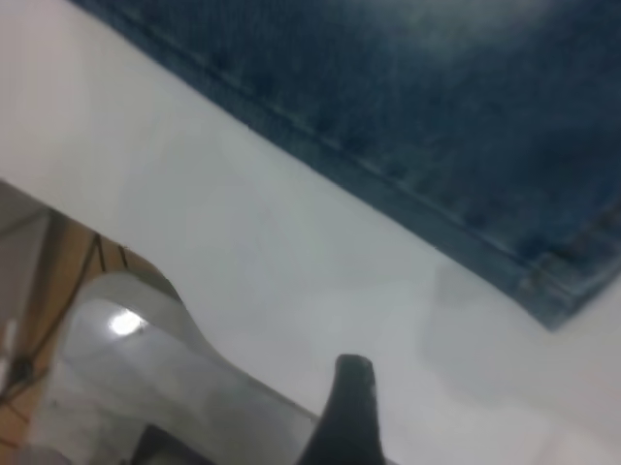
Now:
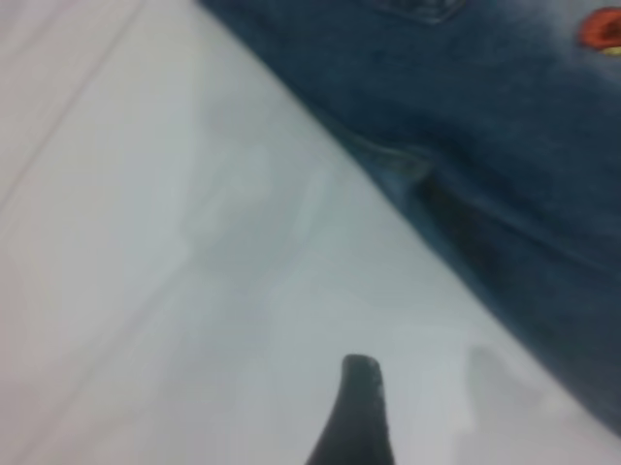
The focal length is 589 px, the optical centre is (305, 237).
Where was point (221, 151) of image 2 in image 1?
out of view
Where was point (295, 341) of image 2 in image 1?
out of view
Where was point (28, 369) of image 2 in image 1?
out of view
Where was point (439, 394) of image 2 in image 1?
out of view
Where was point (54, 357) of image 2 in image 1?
out of view
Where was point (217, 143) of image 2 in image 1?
out of view
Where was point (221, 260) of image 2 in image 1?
out of view
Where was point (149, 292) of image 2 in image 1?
out of view
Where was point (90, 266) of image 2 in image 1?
out of view
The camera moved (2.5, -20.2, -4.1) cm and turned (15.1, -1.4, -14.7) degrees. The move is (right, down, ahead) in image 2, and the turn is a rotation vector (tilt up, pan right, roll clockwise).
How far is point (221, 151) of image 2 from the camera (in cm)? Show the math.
Match in image 1: out of view, so can't triangulate
Depth by eye ≈ 36.5 cm
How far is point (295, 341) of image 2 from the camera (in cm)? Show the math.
Match in image 1: out of view, so can't triangulate
Depth by eye ≈ 32.6 cm
